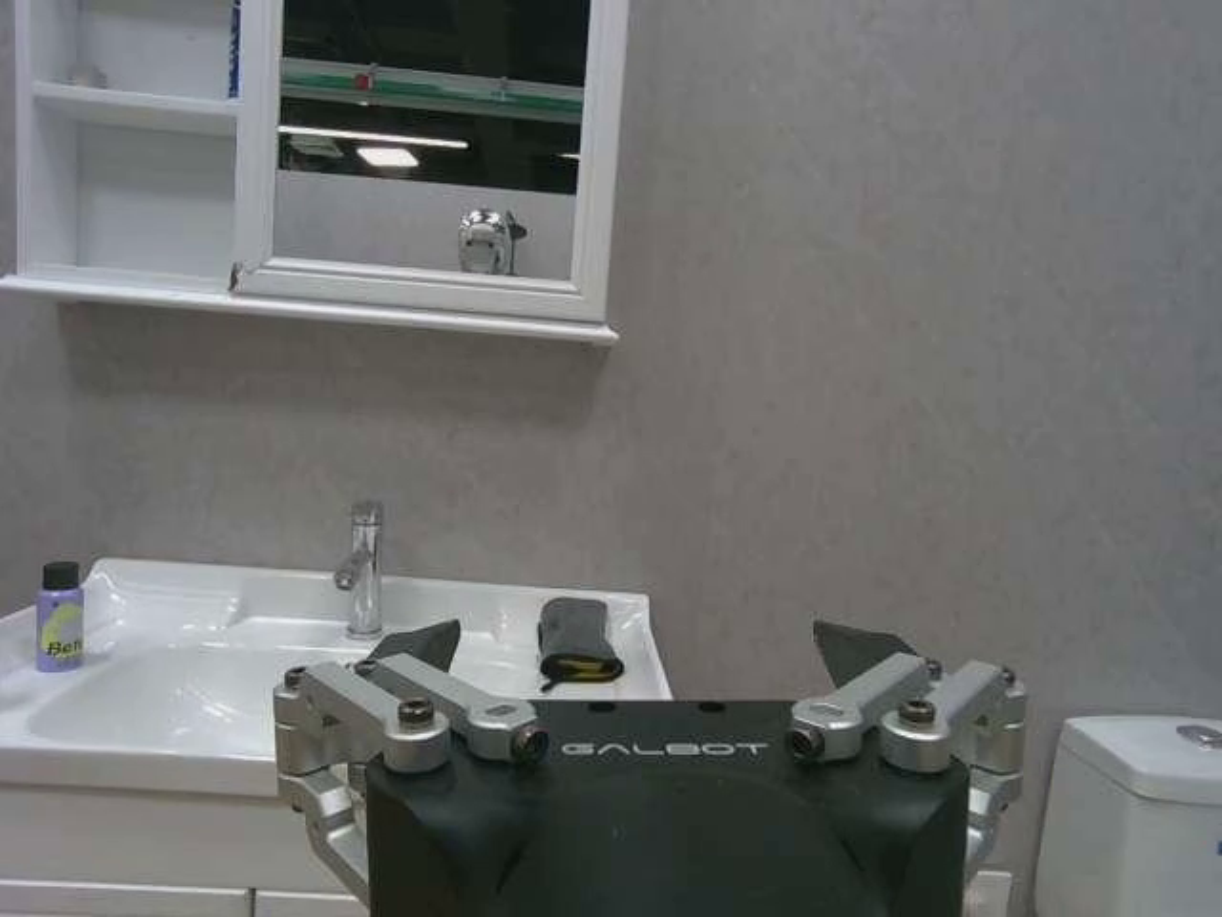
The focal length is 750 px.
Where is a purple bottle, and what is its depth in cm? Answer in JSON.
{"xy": [62, 600], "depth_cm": 81.7}
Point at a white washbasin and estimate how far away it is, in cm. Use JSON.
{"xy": [188, 640], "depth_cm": 95.5}
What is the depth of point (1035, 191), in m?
1.089
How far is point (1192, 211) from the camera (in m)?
1.126
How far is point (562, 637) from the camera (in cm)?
95.8
